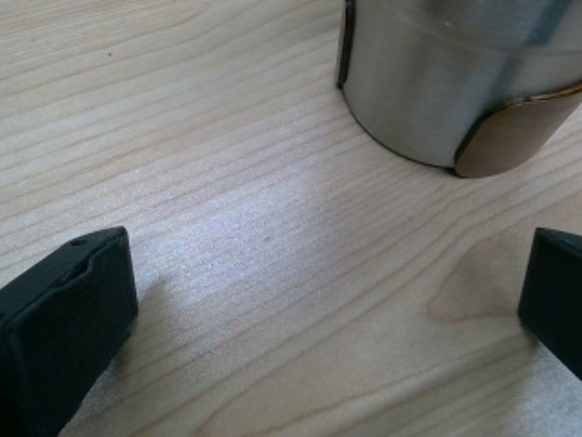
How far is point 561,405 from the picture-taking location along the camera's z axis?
8.9cm

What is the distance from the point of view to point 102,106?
12.5cm

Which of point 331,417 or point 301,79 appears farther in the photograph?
point 301,79

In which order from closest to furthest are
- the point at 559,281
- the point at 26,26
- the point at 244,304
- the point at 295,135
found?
the point at 559,281 → the point at 244,304 → the point at 295,135 → the point at 26,26

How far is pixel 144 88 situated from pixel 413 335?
110 mm

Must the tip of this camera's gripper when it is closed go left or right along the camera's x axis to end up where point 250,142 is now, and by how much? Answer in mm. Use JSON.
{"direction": "left", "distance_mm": 21}

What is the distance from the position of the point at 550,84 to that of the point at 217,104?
9.0cm

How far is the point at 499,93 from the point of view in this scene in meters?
0.087

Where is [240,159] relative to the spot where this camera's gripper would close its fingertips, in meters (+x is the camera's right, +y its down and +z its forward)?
(-0.023, -0.025, 0.003)

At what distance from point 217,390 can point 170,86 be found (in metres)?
0.094

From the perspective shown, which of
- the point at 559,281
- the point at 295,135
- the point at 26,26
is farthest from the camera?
the point at 26,26

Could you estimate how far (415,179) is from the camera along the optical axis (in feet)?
0.374

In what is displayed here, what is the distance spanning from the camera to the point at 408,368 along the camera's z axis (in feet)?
0.300

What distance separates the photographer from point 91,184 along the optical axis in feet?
0.368

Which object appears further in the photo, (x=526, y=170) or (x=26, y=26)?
(x=26, y=26)

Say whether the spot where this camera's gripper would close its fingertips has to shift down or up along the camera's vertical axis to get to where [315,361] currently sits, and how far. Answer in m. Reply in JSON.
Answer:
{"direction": "down", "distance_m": 0.026}

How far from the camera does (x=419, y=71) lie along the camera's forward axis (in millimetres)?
92

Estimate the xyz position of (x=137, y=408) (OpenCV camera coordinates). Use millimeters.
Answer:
(-34, 42, 87)

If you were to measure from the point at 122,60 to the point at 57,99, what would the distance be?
25mm

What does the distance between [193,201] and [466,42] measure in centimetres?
7.6

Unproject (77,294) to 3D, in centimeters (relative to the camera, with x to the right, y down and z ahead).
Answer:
(-3.7, 1.3, 6.7)

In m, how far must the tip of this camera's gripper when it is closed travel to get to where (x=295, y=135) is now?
0.034

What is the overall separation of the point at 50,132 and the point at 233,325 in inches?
3.30

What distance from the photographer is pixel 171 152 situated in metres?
0.117

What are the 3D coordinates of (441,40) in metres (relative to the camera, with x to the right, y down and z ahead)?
(0.031, -0.037, 0.082)

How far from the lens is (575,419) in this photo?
0.087 m

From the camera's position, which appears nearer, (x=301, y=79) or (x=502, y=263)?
(x=502, y=263)
